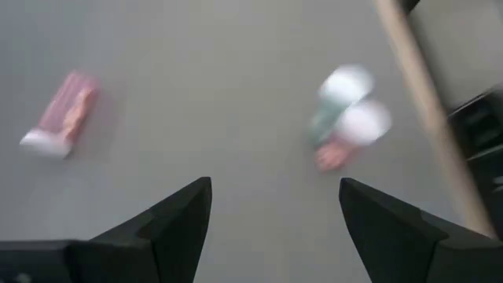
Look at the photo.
[request] Is the target, the pink bottle at pixel x=49, y=138, left or right of where the fingers are?
[reply] left
[request] Is the gripper going to be short of the pink bottle at pixel x=49, y=138 even after moving 3.5 centimeters in the direction it points? Yes or no?
[reply] yes
